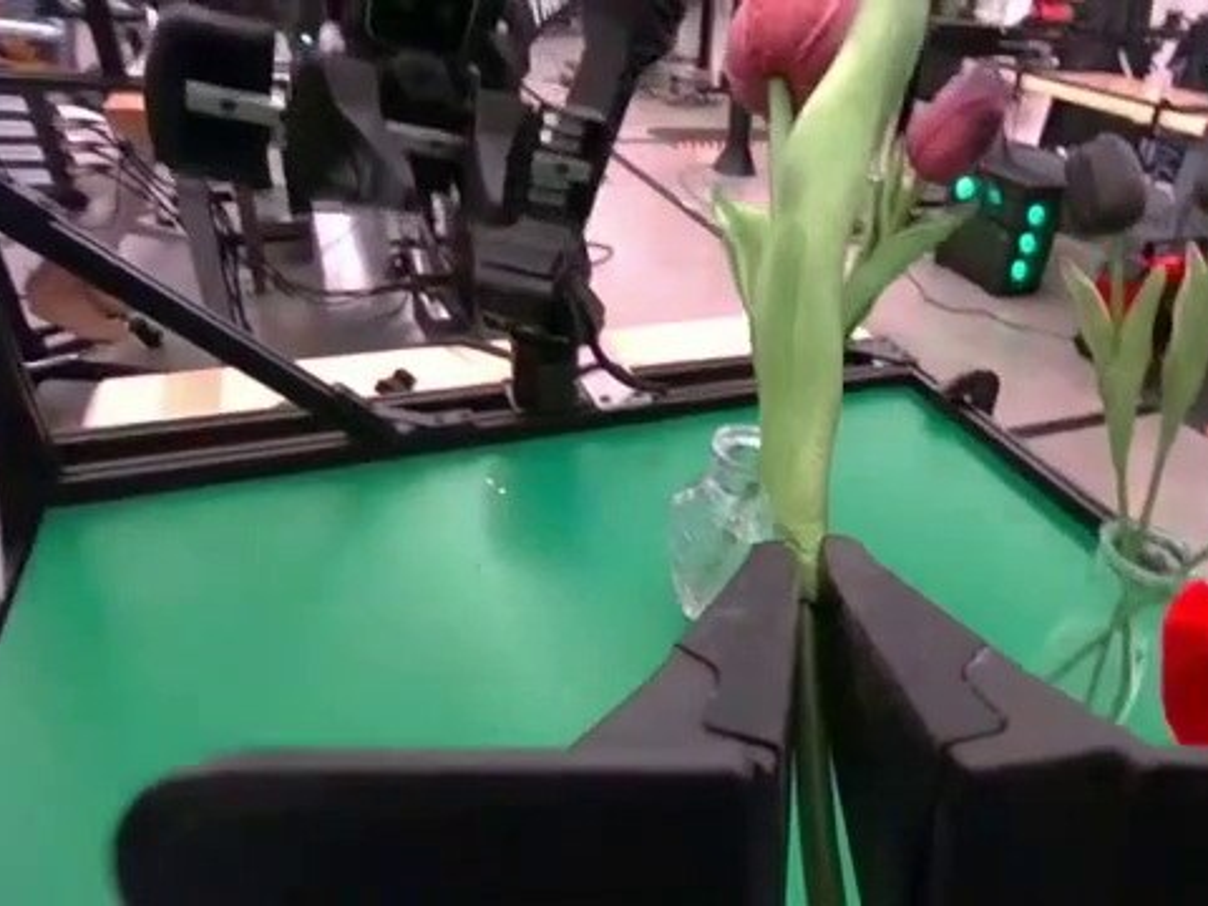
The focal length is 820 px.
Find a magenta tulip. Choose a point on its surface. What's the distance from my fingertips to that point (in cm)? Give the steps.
Where the fingertips would meet: pixel (797, 585), depth ≈ 10.9 cm
Magenta tulip: pixel (955, 129), depth ≈ 33.6 cm
Ahead = object depth - fingertip depth = 33.6 - 10.9 = 22.7 cm
Right of the fingertips ≈ 8.7 cm
Down from the fingertips ≈ -14.9 cm
Straight-line distance = sqrt(ahead^2 + right^2 + down^2) = sqrt(22.7^2 + 8.7^2 + (-14.9)^2) = 28.5 cm
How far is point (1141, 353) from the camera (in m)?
0.384
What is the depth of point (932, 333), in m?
3.036
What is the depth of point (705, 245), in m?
3.564
